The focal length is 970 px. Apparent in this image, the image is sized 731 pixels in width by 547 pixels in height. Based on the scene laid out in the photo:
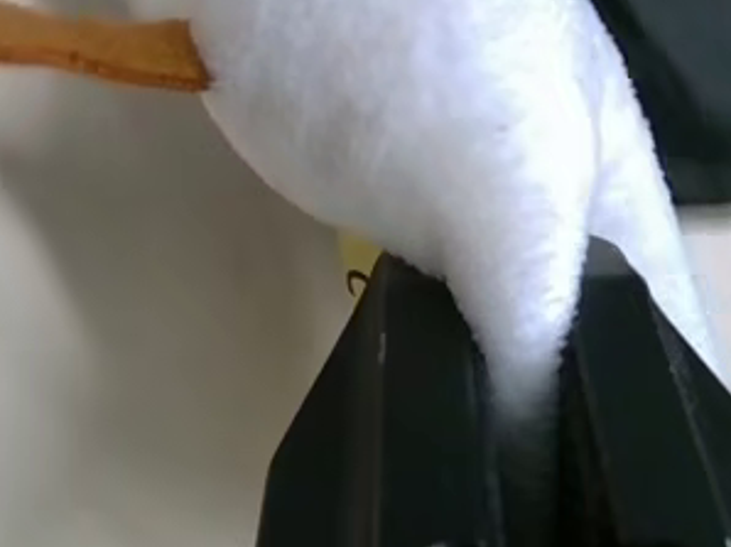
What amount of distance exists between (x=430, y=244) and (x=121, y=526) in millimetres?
61

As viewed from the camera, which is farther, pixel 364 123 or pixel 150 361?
pixel 150 361

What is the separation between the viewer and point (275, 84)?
0.263ft

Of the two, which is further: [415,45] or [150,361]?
[150,361]

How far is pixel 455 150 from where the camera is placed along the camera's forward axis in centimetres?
7.1

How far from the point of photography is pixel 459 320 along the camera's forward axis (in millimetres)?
71

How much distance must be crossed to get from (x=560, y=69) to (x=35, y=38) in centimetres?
4.8

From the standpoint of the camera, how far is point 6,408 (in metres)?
0.111

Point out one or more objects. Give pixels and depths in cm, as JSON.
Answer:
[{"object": "fluffy white toy", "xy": [418, 94], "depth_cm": 7.3}]

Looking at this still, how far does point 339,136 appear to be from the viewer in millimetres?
77

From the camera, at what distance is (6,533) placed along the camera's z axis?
10.9 cm

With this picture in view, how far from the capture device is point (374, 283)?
7.7 centimetres

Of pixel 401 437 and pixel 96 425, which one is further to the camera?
pixel 96 425

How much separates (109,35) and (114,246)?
3.5 cm

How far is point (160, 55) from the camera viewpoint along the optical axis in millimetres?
88

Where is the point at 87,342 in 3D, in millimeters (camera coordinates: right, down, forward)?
(-32, 8, 115)

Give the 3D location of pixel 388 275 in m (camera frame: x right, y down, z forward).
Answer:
(0.002, 0.000, 0.076)
